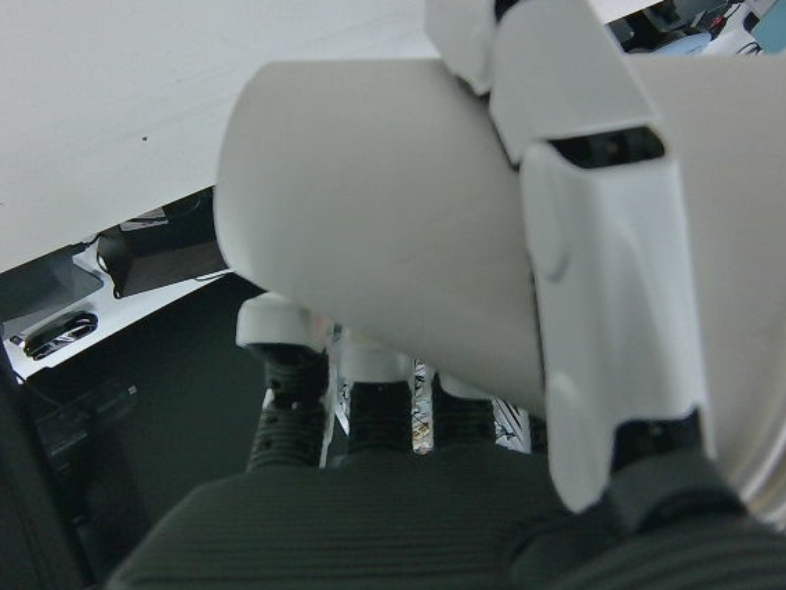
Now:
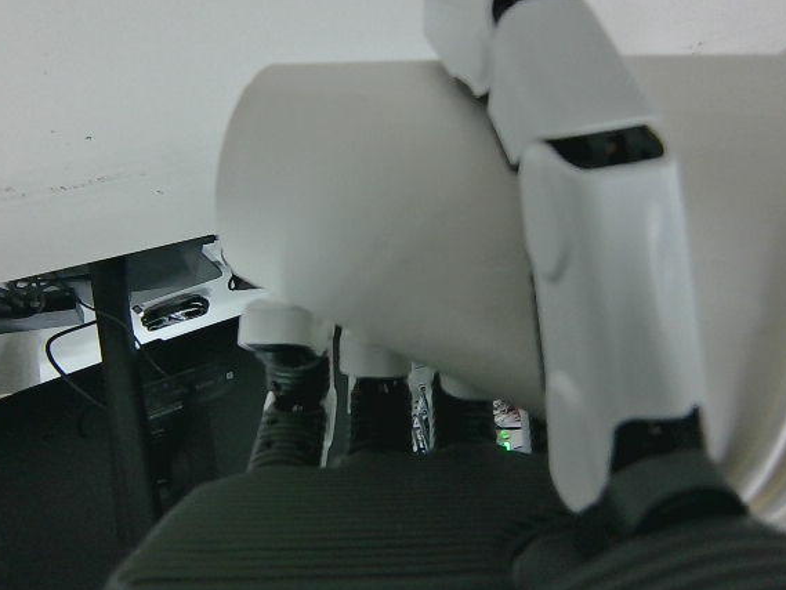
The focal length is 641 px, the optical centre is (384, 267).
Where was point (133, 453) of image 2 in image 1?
[40, 497]
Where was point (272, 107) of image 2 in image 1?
moved
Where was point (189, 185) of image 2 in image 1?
[35, 191]
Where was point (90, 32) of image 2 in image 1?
out of view
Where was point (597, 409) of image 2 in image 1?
on the gripper
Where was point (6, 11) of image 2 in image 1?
out of view
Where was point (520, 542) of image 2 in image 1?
on the gripper
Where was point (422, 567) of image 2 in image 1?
on the gripper
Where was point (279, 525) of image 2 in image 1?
on the gripper
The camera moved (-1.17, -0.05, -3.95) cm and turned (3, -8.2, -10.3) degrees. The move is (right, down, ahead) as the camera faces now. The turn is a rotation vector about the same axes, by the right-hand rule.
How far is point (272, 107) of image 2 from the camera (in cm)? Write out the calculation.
Same point in image 1: it moved, so can't triangulate
Depth by eye ≈ 11.9 cm
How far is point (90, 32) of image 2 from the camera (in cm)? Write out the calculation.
Same point in image 1: out of view, so can't triangulate
Depth by eye ≈ 39.3 cm
